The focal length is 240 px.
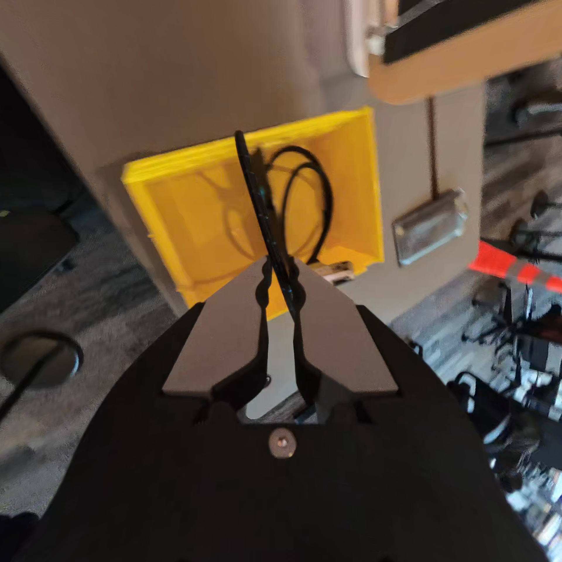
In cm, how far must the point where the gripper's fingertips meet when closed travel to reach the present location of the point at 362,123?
26.1

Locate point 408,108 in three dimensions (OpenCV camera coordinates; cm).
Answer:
(23.5, -31.9, 43.6)

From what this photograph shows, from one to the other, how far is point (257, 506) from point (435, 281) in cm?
71.8

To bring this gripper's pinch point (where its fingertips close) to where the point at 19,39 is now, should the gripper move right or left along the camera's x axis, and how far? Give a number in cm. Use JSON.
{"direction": "left", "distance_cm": 25.0}

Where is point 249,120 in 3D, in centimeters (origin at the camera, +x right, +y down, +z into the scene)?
(-4.5, -22.5, 33.1)

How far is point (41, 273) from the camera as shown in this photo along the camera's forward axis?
12.95 inches

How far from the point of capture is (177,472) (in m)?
0.045

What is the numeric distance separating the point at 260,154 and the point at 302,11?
8.80 inches

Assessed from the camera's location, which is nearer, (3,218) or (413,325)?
(3,218)

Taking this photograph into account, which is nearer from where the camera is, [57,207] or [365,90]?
[365,90]

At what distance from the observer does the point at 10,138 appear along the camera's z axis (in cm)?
33.2

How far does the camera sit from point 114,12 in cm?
24.7

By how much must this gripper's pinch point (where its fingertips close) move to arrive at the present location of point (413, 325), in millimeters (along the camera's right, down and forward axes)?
(1084, 378, 1771)

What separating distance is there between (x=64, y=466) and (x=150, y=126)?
1558 mm

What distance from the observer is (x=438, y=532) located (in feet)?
0.128

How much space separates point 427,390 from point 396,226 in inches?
19.94

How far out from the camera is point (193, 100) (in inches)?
11.72

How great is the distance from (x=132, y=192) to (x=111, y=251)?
863 millimetres

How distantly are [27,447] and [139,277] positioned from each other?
867mm

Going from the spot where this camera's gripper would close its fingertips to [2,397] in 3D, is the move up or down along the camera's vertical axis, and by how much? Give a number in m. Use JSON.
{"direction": "down", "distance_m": 0.464}

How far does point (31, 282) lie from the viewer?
32.7 cm

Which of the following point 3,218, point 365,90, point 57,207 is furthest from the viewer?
point 57,207

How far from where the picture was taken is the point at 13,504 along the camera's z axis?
103.6 centimetres

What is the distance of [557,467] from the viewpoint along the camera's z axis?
1402 millimetres

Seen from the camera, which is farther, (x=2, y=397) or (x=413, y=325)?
(x=413, y=325)

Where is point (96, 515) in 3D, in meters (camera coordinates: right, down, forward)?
(-0.031, 0.040, 0.040)

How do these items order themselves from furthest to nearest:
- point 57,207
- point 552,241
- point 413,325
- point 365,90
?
1. point 552,241
2. point 413,325
3. point 57,207
4. point 365,90
